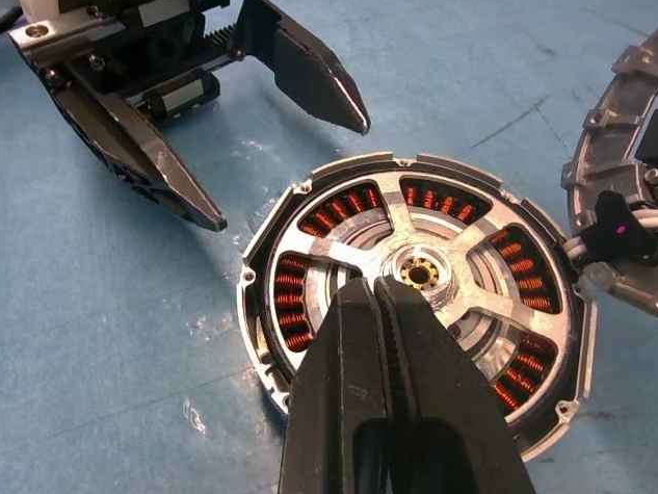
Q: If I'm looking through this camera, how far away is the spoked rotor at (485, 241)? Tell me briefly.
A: The depth of the spoked rotor at (485, 241) is 0.126 metres.
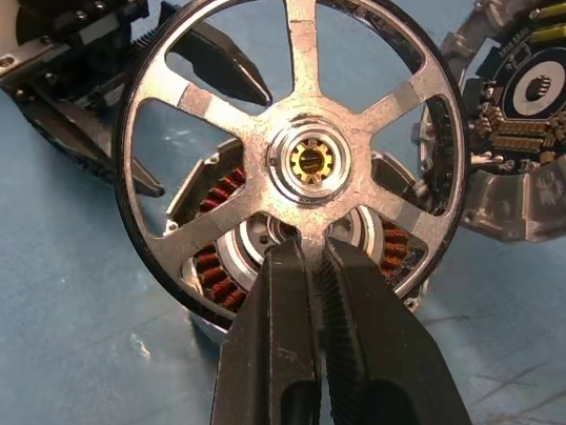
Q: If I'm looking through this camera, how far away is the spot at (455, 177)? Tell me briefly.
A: The depth of the spot at (455, 177) is 0.110 metres.
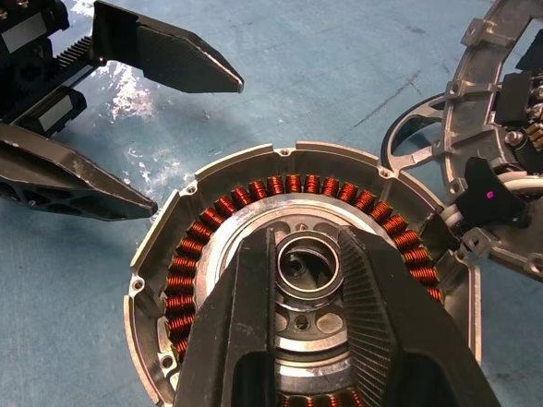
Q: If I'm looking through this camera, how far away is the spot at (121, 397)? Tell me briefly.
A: The depth of the spot at (121, 397) is 0.112 metres.
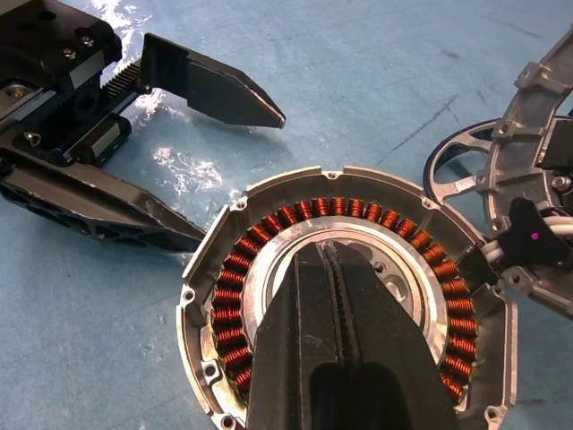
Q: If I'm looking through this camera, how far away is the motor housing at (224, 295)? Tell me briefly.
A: The depth of the motor housing at (224, 295) is 0.109 metres.
